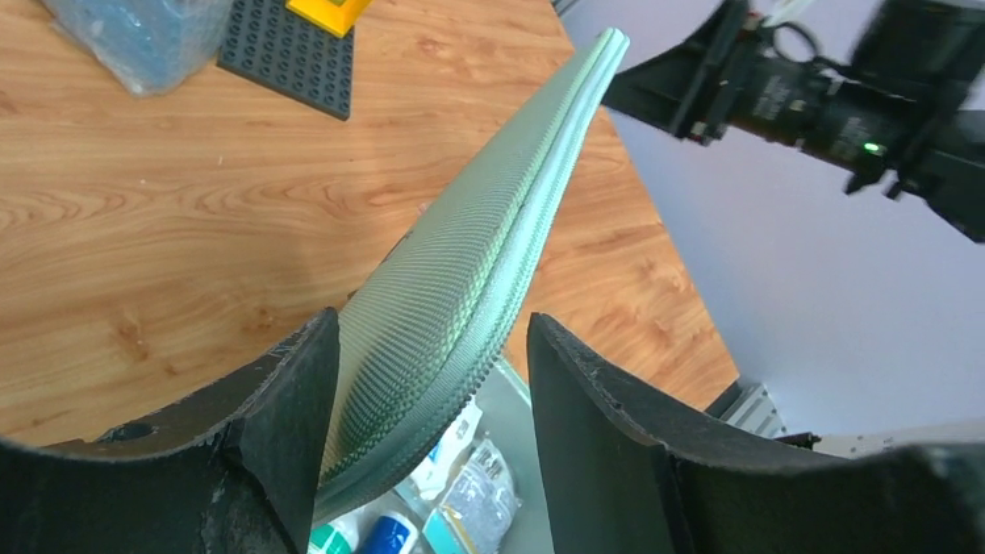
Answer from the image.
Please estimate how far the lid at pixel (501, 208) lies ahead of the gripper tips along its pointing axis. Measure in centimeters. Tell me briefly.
About 1.5 centimeters.

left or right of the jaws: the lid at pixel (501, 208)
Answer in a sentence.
The answer is right.

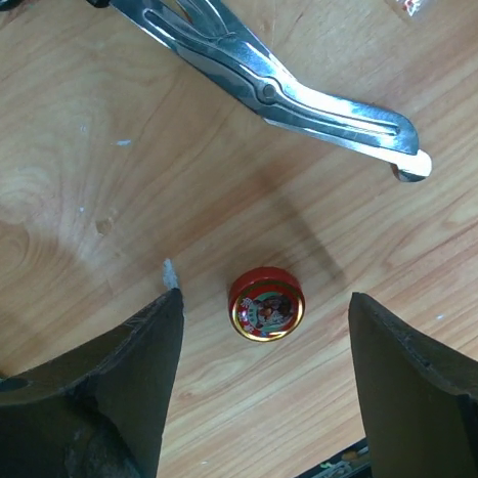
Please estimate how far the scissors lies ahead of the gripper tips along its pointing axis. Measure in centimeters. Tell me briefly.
About 2.9 centimeters.

